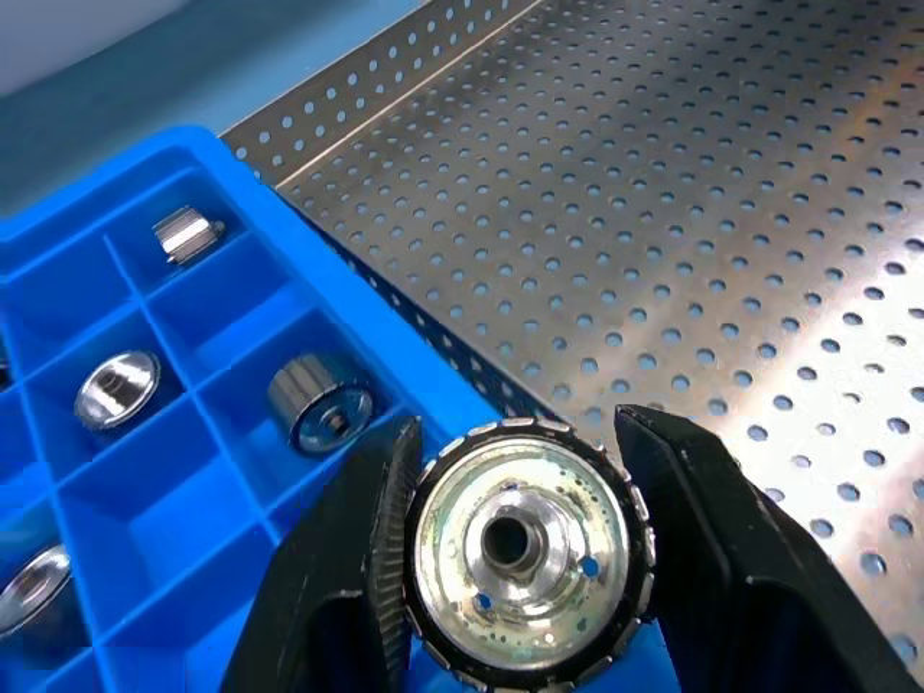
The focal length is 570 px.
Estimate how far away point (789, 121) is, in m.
0.292
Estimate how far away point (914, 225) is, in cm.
23.8
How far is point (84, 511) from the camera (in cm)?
18.3
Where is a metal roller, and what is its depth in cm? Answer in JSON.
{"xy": [520, 542], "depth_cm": 8.0}
